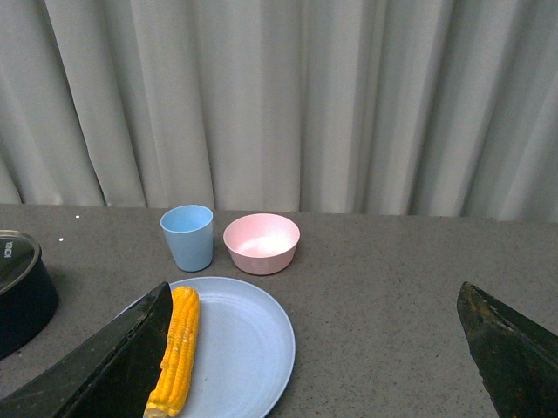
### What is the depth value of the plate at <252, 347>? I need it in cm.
41.0cm

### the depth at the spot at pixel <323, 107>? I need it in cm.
60.8cm

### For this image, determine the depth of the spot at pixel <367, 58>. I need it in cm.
56.2cm

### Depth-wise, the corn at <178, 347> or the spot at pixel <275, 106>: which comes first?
the corn at <178, 347>

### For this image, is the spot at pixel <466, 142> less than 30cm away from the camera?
no

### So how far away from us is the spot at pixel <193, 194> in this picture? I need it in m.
0.694m

